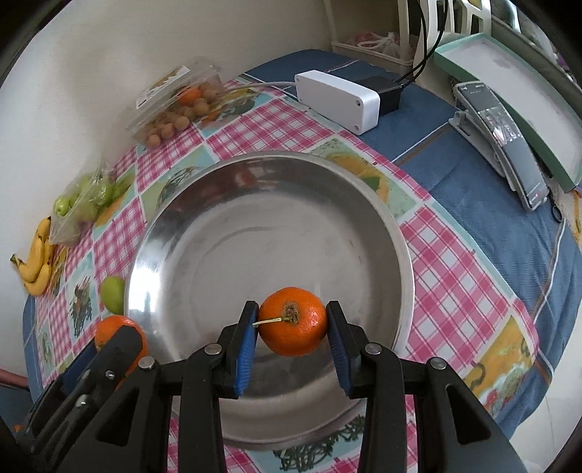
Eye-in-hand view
Seen from the camera, the spot at (263, 267) lies at a depth of 18.1 cm.
Measured in 3D, the distance from the spot at (263, 267) to the spot at (431, 148) is 21.8 cm.
The actual distance between the spot at (337, 424) and the spot at (422, 272) is close to 12.3 cm.
The spot at (422, 272) sits 14.8 cm from the camera.
The spot at (401, 329) is at a depth of 11.0 cm.
